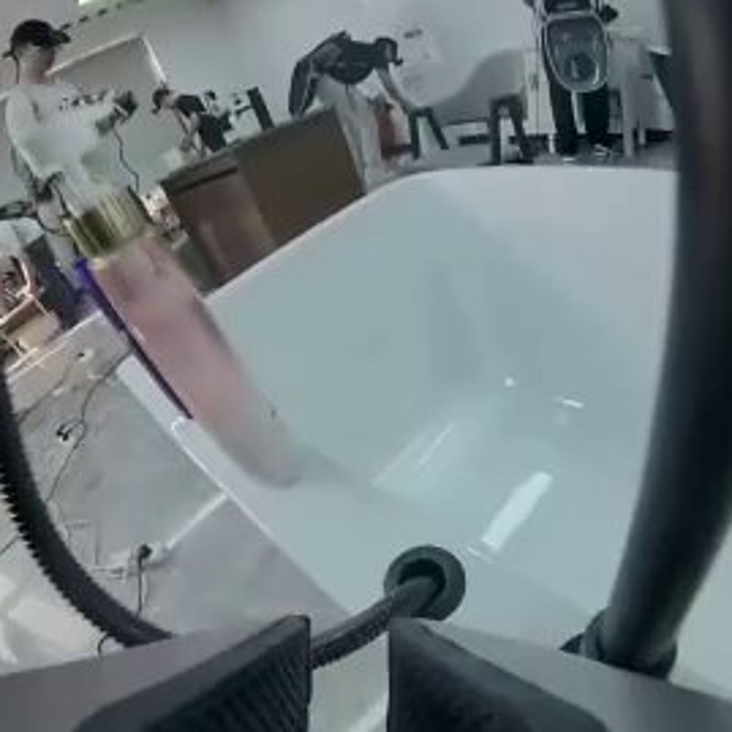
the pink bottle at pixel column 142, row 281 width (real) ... 4.3cm
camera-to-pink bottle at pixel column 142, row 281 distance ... 20.0cm
